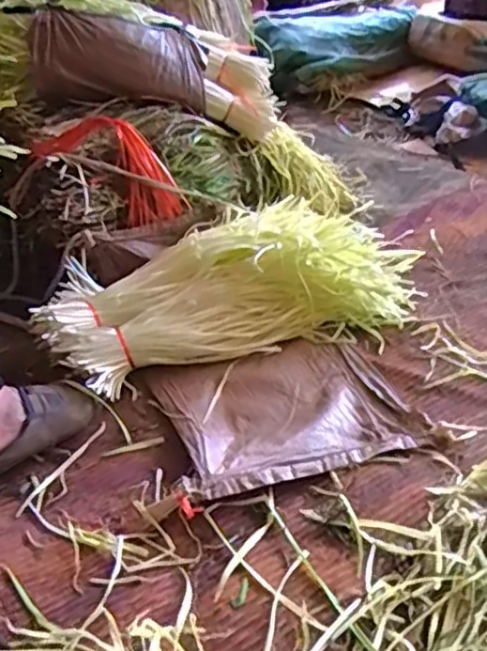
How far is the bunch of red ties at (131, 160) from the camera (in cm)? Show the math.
Opposite edges: (66, 129), (181, 214)
Real span ≈ 26.0 cm
Apparent span = √((181 − 66)² + (214 − 129)²) = 143 px
Focal length ≈ 660 px
Distance from the camera = focal length × real span ÷ apparent span = 660 × 26.0 ÷ 143 = 120.0 cm
